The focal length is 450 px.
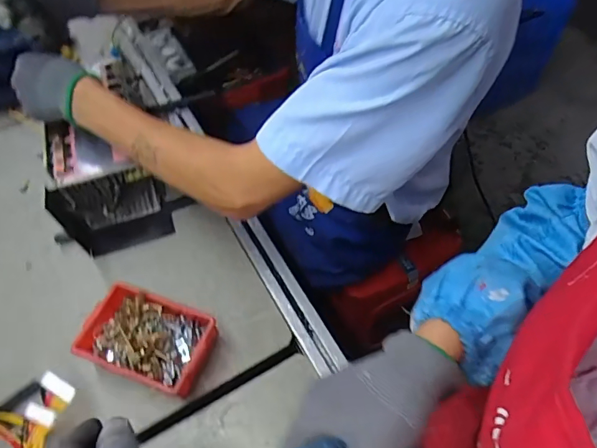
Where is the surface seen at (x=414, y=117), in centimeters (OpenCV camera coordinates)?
(11.2, -10.2, 42.4)

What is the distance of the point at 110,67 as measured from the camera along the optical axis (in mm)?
704

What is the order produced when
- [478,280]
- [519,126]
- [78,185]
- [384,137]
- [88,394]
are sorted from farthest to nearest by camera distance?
[519,126] → [78,185] → [88,394] → [384,137] → [478,280]

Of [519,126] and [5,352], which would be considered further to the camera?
[519,126]

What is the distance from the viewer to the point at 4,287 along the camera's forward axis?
0.653 metres

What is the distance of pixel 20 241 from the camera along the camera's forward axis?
0.686 m

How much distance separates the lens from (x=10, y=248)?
682mm

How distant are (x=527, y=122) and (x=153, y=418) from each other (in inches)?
71.91

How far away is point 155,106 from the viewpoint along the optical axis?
32.65 inches

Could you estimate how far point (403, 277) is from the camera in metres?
0.886

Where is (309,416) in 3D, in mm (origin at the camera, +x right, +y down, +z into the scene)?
(8, 128, 297)

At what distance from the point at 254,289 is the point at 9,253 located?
37.2 cm

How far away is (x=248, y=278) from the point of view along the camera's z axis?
24.73 inches

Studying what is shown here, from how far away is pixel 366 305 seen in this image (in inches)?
34.94

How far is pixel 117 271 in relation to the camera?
25.03 inches

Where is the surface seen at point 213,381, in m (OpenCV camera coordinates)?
(-0.105, 0.194, 0.559)

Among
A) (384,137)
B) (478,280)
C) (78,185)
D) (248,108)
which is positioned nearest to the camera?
(478,280)

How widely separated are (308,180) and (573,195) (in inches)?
9.65

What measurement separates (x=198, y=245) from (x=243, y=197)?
0.198 m

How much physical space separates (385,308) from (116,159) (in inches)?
23.48

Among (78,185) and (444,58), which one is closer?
(444,58)

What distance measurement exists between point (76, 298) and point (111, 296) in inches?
4.04

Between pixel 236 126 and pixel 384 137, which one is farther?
pixel 236 126
